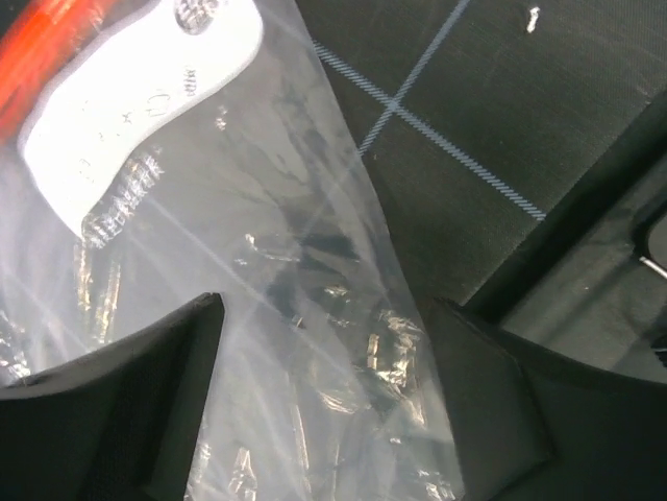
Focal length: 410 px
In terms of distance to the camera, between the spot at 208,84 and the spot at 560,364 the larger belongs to the spot at 208,84.
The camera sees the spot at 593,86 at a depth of 0.135 m.
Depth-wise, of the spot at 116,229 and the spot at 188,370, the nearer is the spot at 188,370.
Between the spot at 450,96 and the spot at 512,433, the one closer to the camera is the spot at 512,433.
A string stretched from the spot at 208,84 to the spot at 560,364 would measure 0.170 m.
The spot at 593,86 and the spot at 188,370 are 0.154 m apart.
